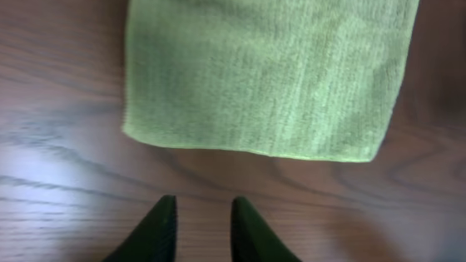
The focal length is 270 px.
How far from the tips of my gripper is the green cloth seen at (267, 42)?
=> approximately 19.3 cm
